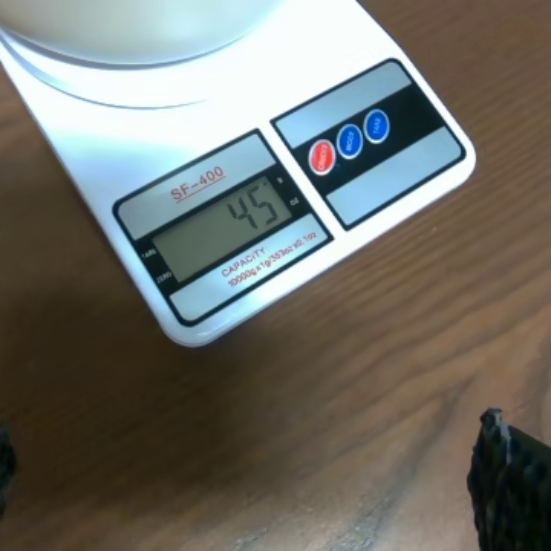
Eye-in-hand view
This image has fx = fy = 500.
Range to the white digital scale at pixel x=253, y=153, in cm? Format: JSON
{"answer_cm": 19.7}
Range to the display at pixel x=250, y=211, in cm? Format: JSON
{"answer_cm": 19.1}
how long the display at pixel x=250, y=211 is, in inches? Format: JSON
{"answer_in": 2.0}
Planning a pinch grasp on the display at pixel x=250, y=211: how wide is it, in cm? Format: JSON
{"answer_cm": 1.9}
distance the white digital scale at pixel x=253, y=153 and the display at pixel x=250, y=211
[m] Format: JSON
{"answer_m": 0.025}
